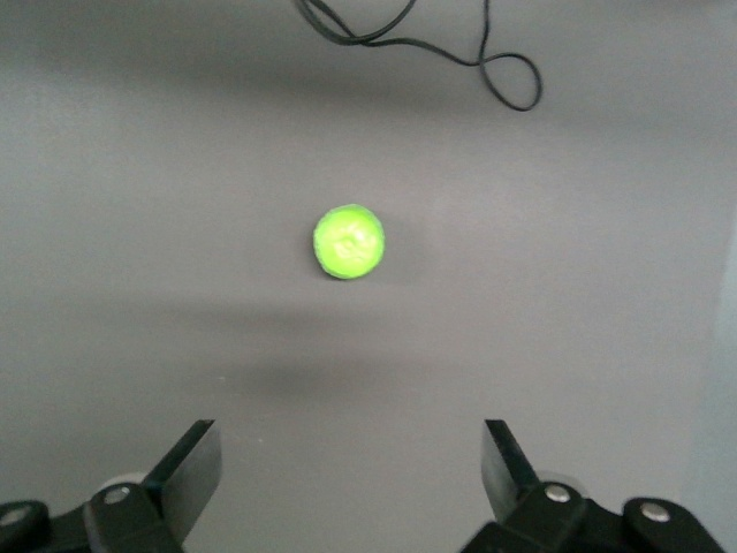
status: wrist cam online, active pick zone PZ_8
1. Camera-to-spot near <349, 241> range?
About 41.6 cm.
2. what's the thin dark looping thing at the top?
a black cable
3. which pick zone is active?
PZ_8
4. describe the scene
A bright yellow-green round object sits on a plain grey surface, with a looped black cable beyond it. Two black gripper fingers reach in from the bottom corners, open and holding nothing.
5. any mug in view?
No, there's no mug in view.
